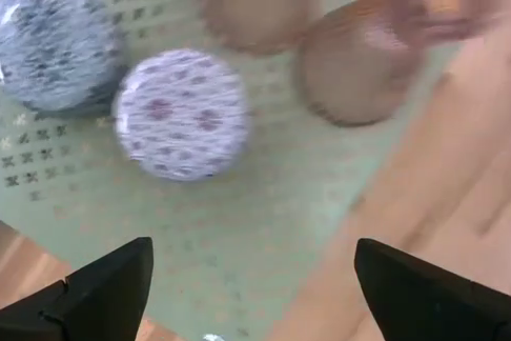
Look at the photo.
The end effector reaches the blue-white squat holder at (55,53) with its fingertips after moving 0.089 metres to the left, 0.063 metres up and 0.071 metres forward.
In the end effector frame, the vertical misalignment between the approach axis and the mauve squat holder at (181,114) is 0.036 metres up.
With respect to the gripper tips, the lateral displacement of the mauve squat holder at (181,114) is 0.030 metres to the left.
To be level with the mauve squat holder at (181,114), the gripper must still advance 0.058 metres.
